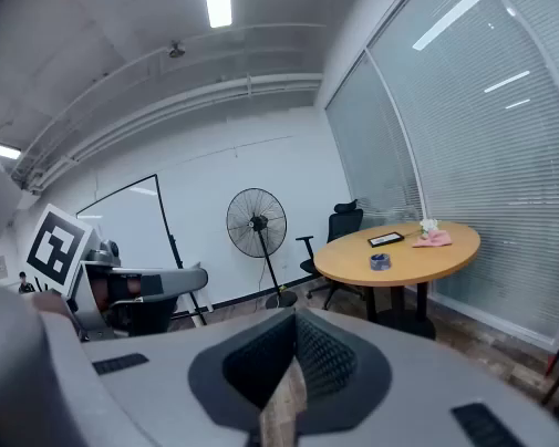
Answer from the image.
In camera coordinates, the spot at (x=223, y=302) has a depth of 2.14 m.
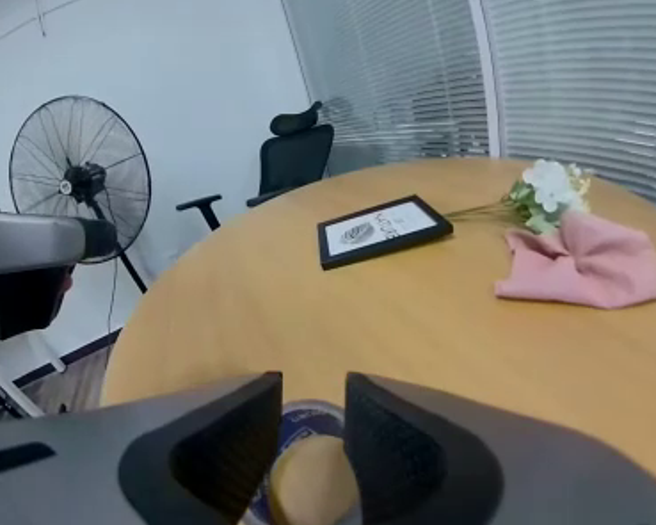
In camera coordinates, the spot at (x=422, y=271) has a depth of 0.34 m.
